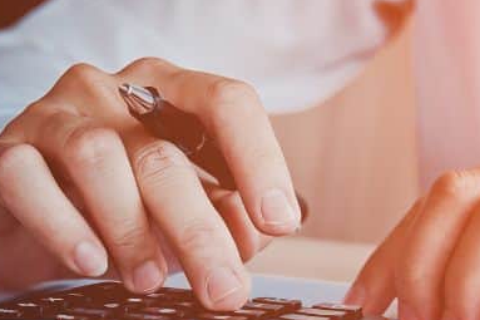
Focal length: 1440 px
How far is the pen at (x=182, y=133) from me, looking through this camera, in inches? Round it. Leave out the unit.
23
